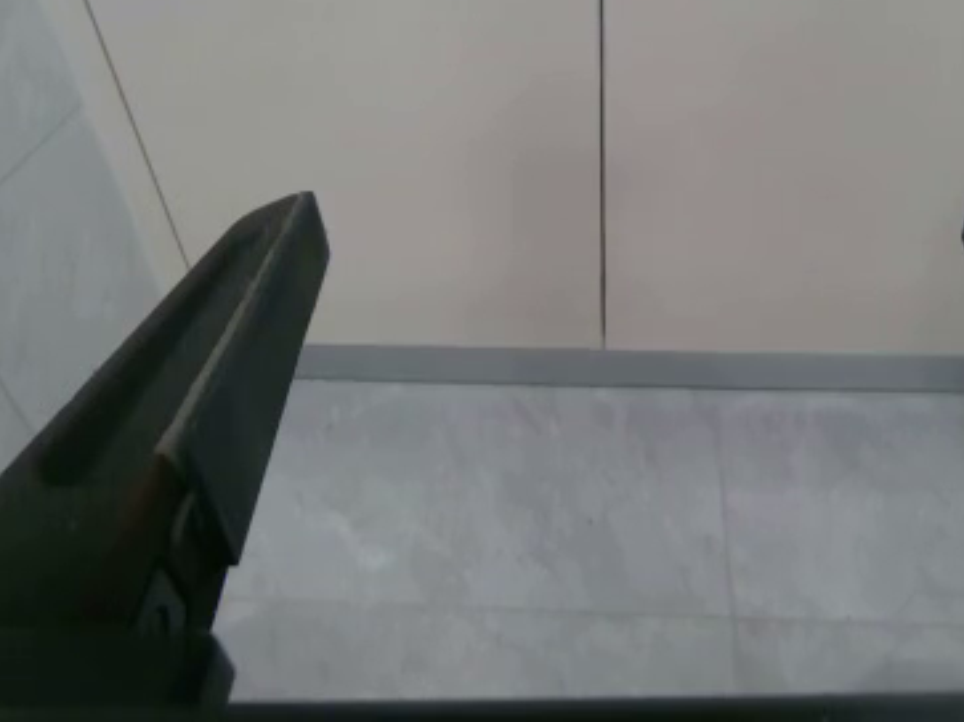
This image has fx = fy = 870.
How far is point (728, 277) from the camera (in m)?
0.851
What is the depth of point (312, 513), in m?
0.921
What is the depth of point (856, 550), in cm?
87.7
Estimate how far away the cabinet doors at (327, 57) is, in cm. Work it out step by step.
Real size ~ 39.6 cm
Edge pixels: (110, 57), (598, 57)
Size in the image = 598 - 110 = 488 px
Distance = focal length * real size / size in the image = 870 * 39.6 / 488 = 70.6 cm
